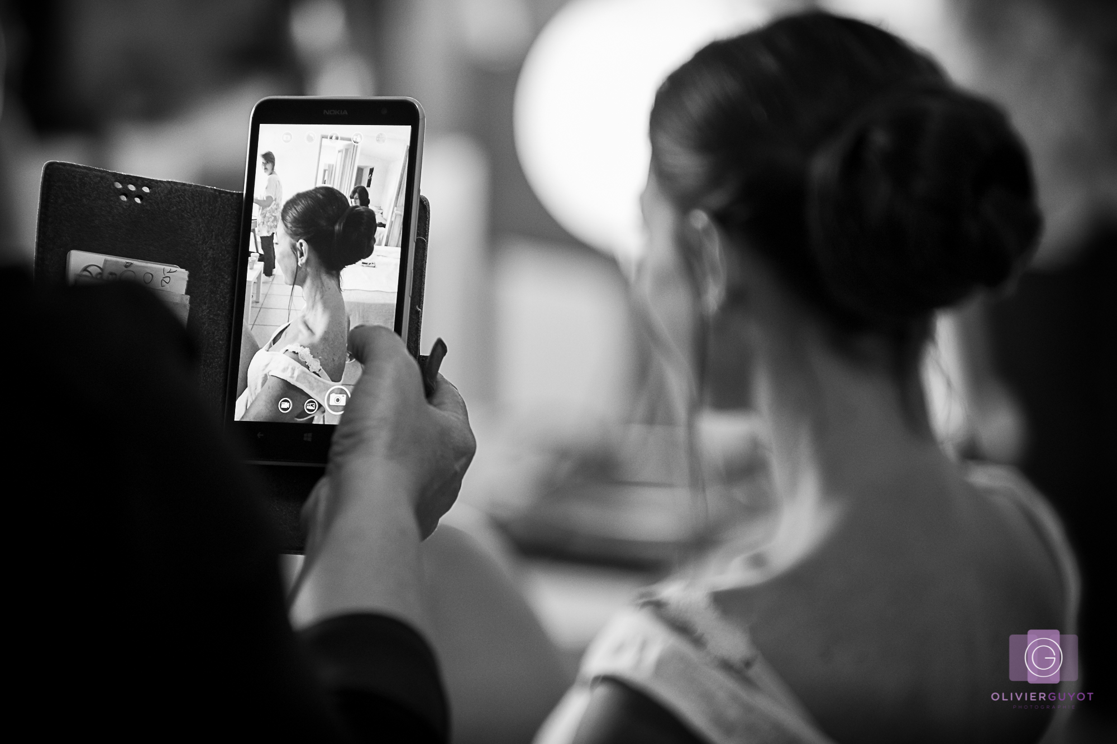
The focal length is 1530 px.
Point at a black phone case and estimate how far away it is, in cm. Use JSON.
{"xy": [192, 249], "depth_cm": 67.4}
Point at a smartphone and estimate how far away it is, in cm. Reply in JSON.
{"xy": [319, 262], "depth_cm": 66.3}
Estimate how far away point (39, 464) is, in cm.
47.8
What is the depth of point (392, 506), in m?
0.612
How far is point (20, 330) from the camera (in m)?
0.481
